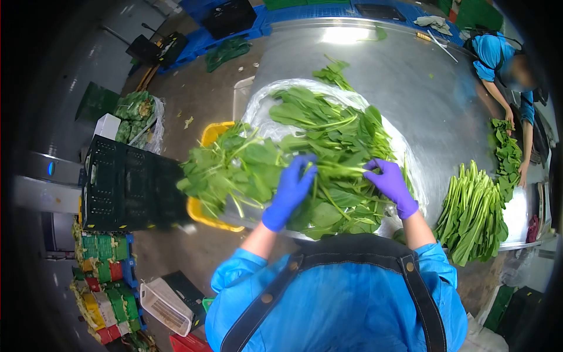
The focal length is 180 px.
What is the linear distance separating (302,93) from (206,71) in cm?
170.6

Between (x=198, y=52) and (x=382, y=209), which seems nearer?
(x=382, y=209)

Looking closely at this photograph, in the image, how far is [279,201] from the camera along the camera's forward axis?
13.80 inches

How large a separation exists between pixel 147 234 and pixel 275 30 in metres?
2.470

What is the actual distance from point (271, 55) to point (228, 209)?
0.700m

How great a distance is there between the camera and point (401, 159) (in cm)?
48.5

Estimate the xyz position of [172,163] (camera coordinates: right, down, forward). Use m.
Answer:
(-1.048, -0.214, 1.360)

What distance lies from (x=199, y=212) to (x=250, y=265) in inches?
29.66

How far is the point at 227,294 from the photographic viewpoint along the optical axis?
20.4 centimetres

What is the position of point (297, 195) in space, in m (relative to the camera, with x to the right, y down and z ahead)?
(0.015, 0.015, 0.347)

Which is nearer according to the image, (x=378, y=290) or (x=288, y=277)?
(x=378, y=290)

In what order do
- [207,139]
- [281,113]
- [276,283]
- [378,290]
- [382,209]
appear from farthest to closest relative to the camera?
1. [207,139]
2. [281,113]
3. [382,209]
4. [276,283]
5. [378,290]

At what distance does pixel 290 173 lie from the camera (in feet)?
1.158

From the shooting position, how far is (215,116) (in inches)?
71.89

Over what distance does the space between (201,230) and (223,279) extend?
1454mm

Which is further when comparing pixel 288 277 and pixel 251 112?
pixel 251 112

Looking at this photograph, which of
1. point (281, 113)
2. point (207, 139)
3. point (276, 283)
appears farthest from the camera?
point (207, 139)

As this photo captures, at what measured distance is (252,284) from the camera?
225mm

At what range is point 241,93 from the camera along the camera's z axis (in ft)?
4.354

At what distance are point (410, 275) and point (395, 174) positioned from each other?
0.212 metres

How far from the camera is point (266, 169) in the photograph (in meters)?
0.535

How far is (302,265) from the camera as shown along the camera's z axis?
9.92 inches

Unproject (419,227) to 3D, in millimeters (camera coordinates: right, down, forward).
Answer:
(274, 84, 303)
